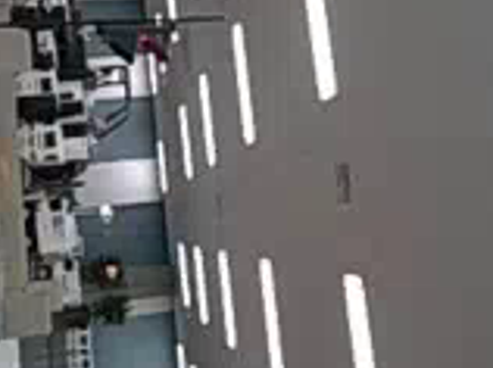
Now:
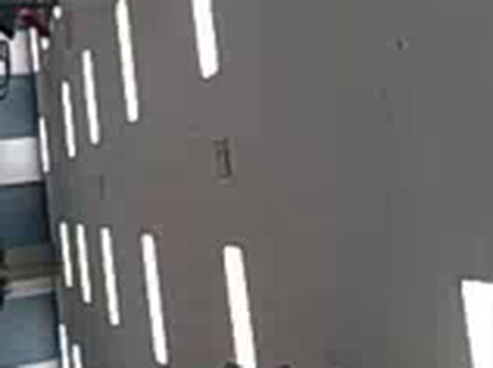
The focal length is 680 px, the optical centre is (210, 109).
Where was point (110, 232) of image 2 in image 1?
[227, 254]
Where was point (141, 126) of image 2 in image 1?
[258, 150]
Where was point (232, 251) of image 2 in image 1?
[352, 280]
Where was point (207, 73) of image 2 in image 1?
[325, 97]
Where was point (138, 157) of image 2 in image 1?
[256, 180]
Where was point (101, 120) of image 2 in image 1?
[217, 142]
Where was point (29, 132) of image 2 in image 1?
[149, 154]
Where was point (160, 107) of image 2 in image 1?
[277, 132]
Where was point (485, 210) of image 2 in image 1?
out of view
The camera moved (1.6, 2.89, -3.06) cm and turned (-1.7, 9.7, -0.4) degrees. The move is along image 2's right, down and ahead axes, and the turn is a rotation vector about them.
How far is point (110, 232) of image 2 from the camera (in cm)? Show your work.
Match in image 1: (227, 254)
Lens distortion: small
With the camera's turn undone = (227, 254) rotated by (1.7, -9.7, 0.4) degrees = (110, 234)
Disparity in y = 234 - 232 = 2 px, too small to triangulate
Depth ≈ 860.1 cm
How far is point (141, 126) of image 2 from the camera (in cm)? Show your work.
Match in image 1: (258, 150)
Lens distortion: small
With the camera's turn undone = (258, 150) rotated by (1.7, -9.7, 0.4) degrees = (142, 130)
Disparity in y = 130 - 126 = 4 px, too small to triangulate
Depth ≈ 669.3 cm
